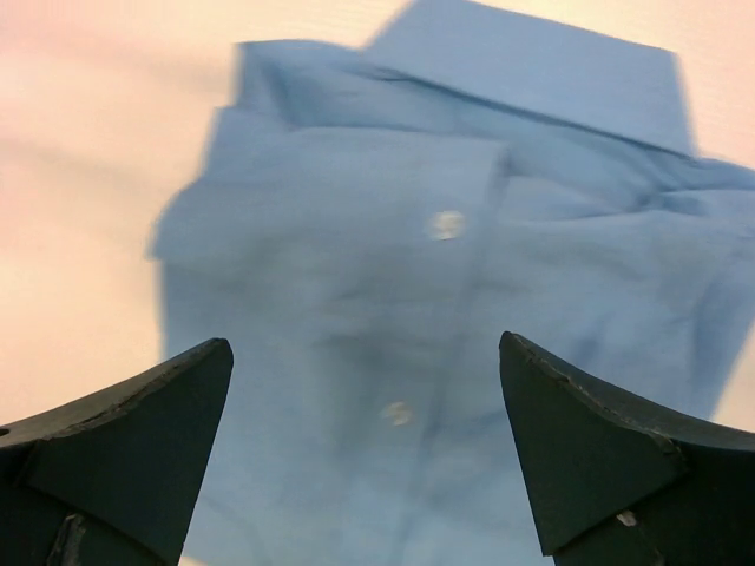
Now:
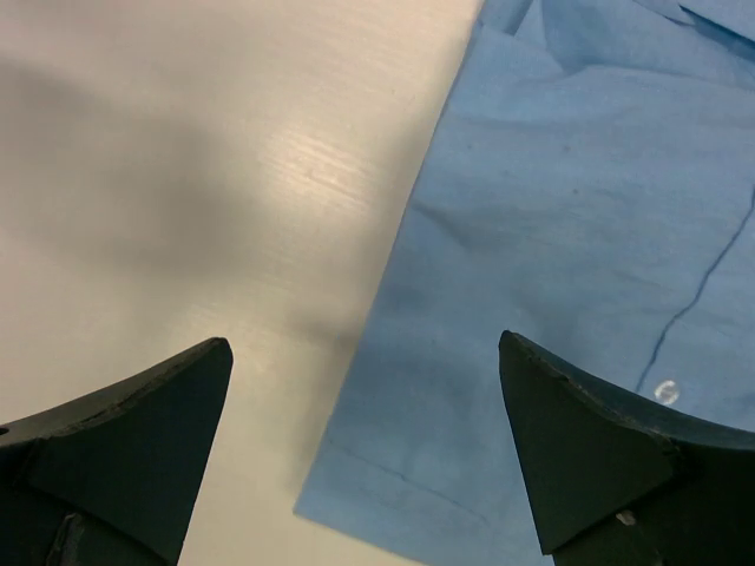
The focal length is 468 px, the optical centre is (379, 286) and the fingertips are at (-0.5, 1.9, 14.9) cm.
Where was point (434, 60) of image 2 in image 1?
[181, 145]
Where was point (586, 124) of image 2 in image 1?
[316, 176]
